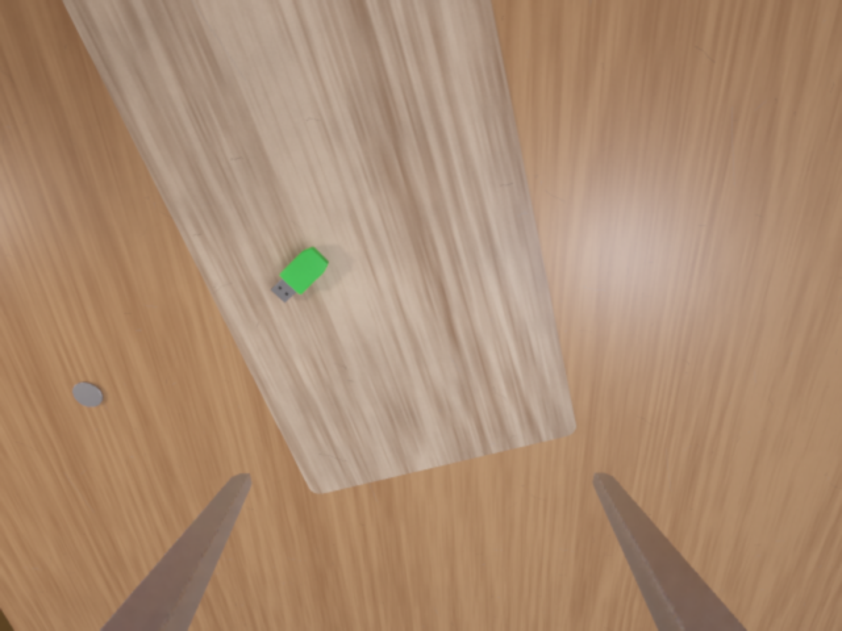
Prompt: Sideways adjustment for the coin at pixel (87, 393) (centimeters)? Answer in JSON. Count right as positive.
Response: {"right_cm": -23.3}

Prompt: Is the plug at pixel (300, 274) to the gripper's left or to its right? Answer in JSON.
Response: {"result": "left"}

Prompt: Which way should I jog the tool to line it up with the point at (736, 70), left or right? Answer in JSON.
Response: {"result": "right"}

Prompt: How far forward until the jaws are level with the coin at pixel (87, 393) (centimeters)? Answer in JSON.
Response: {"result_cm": 16.6}

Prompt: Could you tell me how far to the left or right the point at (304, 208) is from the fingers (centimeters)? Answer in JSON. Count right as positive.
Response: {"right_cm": -6.9}

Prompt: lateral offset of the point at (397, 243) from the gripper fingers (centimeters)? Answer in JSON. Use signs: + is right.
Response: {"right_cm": -1.4}

